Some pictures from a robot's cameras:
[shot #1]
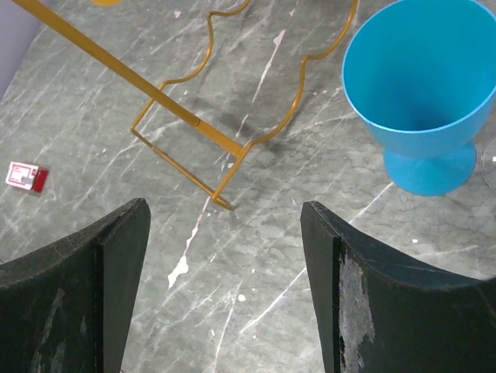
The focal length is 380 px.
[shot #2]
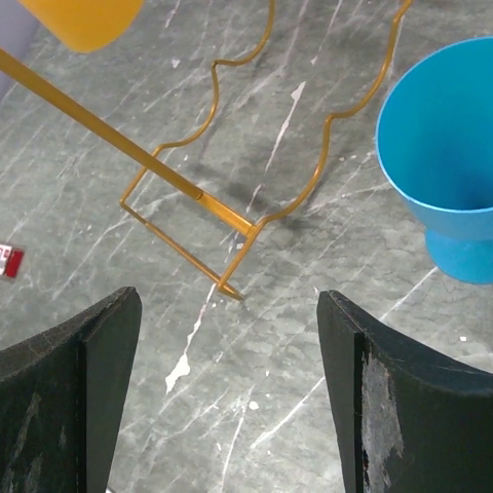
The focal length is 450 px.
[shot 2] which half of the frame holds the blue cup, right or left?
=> Right.
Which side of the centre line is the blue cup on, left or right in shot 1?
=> Right.
